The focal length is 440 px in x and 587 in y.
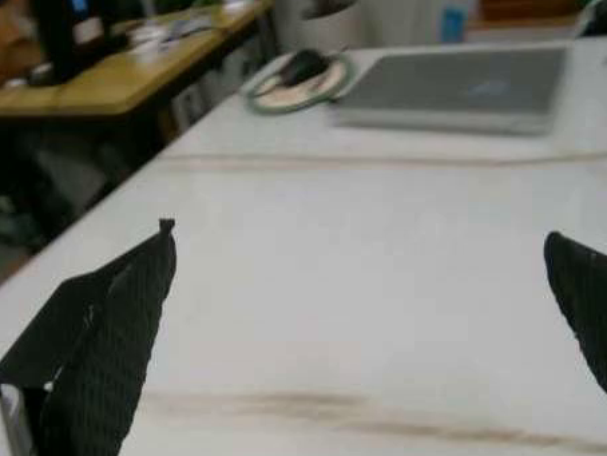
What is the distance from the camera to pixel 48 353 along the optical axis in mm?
77

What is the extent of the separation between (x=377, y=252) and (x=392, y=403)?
150 mm

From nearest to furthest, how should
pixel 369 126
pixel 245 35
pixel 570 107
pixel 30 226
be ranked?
pixel 570 107
pixel 369 126
pixel 245 35
pixel 30 226

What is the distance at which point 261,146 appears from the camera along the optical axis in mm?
710

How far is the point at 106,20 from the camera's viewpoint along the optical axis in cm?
166.4

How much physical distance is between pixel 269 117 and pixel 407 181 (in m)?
0.341

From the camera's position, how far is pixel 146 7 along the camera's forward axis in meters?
2.738

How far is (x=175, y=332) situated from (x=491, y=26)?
1.932 metres

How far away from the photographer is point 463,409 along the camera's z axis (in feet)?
1.023

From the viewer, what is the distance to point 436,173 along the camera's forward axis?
0.527 m

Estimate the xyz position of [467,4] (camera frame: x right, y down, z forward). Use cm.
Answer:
(85.5, -87.2, 223.8)

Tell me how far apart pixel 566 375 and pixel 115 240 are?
1.850 ft

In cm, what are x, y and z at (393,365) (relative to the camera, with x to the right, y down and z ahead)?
(7.5, 8.5, 35.5)

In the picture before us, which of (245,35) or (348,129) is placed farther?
(245,35)

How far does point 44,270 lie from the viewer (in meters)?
0.617

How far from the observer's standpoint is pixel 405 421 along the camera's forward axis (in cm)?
31.9

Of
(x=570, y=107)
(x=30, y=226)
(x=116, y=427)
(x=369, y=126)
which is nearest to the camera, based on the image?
(x=116, y=427)

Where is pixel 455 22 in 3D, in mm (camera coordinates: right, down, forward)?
(766, -776, 2164)

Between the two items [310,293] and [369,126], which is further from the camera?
[369,126]

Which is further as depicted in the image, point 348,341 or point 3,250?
point 3,250

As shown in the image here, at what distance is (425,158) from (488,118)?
0.089m

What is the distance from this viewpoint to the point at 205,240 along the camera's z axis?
0.565m

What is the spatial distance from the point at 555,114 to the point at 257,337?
1.402 ft
